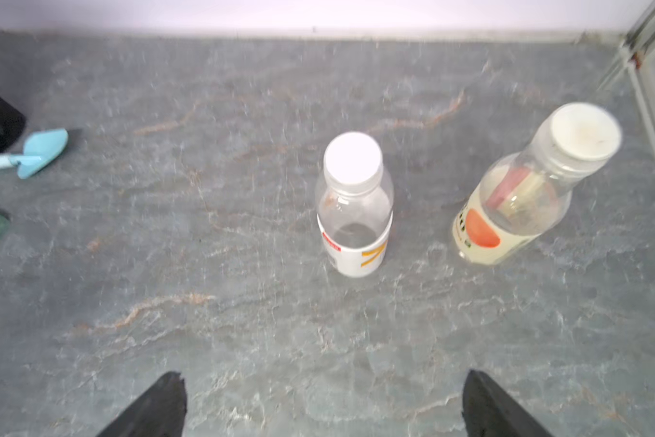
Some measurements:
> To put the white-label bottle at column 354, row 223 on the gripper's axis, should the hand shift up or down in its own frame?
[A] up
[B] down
B
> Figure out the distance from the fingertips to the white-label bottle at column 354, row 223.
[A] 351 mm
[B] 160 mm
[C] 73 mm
B
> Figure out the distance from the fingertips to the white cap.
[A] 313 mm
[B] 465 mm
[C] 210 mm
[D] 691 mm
C
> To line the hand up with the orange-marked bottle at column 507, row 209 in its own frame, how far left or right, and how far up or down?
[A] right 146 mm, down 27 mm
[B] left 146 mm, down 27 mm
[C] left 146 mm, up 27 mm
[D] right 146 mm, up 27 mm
A
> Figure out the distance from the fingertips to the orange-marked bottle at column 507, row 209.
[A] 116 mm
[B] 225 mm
B
